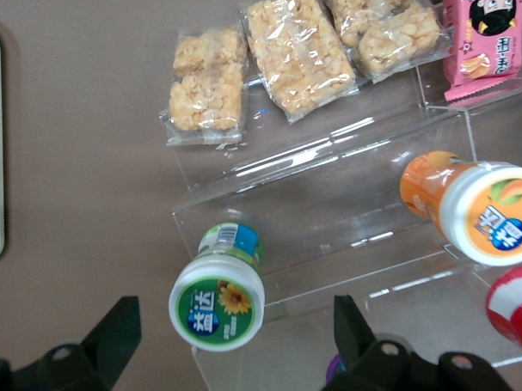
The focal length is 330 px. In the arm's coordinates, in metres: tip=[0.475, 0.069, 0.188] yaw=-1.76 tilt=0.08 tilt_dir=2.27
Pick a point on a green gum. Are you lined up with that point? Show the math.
Green gum: pixel (217, 297)
Going straight down, the gripper lands at: (247, 267)
Offset right in the picture ≈ -0.017 m
Offset up in the picture ≈ -0.014 m
Picture right, in the arm's axes = (cos(yaw), sin(yaw)) = (cos(-1.76), sin(-1.76)) = (-0.188, -0.982)
Picture up, in the arm's axes = (-sin(yaw), cos(yaw)) = (0.982, -0.188)
Move = offset right * picture right + offset up * picture up = -0.017 * (-0.188, -0.982) + (-0.014) * (0.982, -0.188) = (-0.011, 0.019) m
Goal = tip + move = (0.475, 0.069) + (-0.011, 0.019) = (0.464, 0.088) m
Length of the move = sqrt((-0.011)^2 + 0.019^2) = 0.022 m
Lined up (within 0.02 m)? 0.022 >= 0.02, so no
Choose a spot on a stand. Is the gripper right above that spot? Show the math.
Stand: pixel (342, 228)
Going straight down, the gripper lands at: (247, 267)
Offset right in the picture ≈ 0.084 m
Offset up in the picture ≈ -0.032 m (as if seen from straight overhead; perspective puts the point's pixel above the landing spot)
Picture right, in the arm's axes = (cos(yaw), sin(yaw)) = (cos(-1.76), sin(-1.76)) = (-0.188, -0.982)
Picture up, in the arm's axes = (-sin(yaw), cos(yaw)) = (0.982, -0.188)
Move = offset right * picture right + offset up * picture up = 0.084 * (-0.188, -0.982) + (-0.032) * (0.982, -0.188) = (-0.047, -0.076) m
Goal = tip + move = (0.475, 0.069) + (-0.047, -0.076) = (0.428, -0.007) m
Length of the move = sqrt((-0.047)^2 + (-0.076)^2) = 0.089 m
Lined up (within 0.02 m)? 0.089 >= 0.02, so no
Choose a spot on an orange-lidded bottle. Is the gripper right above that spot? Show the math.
Orange-lidded bottle: pixel (471, 205)
Going straight down, the gripper lands at: (247, 267)
Offset right in the picture ≈ 0.118 m
Offset up in the picture ≈ 0.036 m
Picture right, in the arm's axes = (cos(yaw), sin(yaw)) = (cos(-1.76), sin(-1.76)) = (-0.188, -0.982)
Picture up, in the arm's axes = (-sin(yaw), cos(yaw)) = (0.982, -0.188)
Move = offset right * picture right + offset up * picture up = 0.118 * (-0.188, -0.982) + 0.036 * (0.982, -0.188) = (0.013, -0.123) m
Goal = tip + move = (0.475, 0.069) + (0.013, -0.123) = (0.488, -0.054) m
Length of the move = sqrt(0.013^2 + (-0.123)^2) = 0.124 m
Lined up (within 0.02 m)? 0.124 >= 0.02, so no
